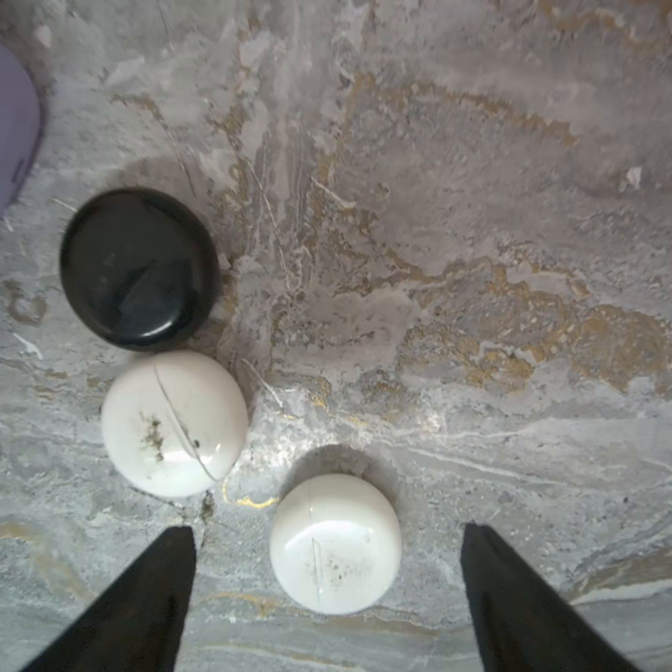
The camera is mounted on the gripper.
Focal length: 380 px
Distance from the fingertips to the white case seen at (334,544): 4.2 centimetres.
